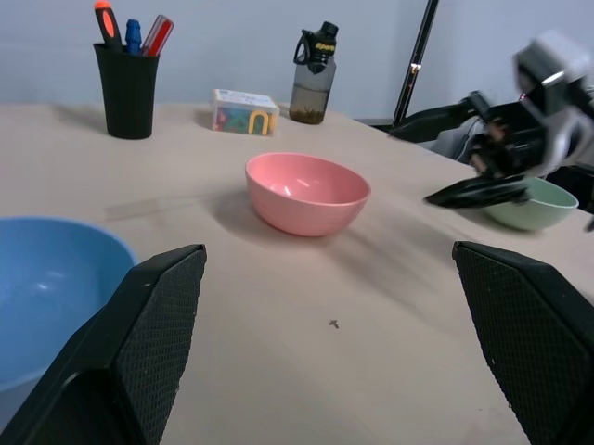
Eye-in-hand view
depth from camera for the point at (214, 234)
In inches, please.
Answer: About 13.9 inches from the camera.
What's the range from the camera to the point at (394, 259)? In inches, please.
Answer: 14.6 inches or so.
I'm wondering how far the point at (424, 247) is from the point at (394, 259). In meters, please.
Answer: About 0.052 meters, straight-line.
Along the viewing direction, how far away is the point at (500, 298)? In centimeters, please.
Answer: Roughly 8.1 centimeters.
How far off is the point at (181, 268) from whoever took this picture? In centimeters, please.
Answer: Depth: 8.5 centimeters.
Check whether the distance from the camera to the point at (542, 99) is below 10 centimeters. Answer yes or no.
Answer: no
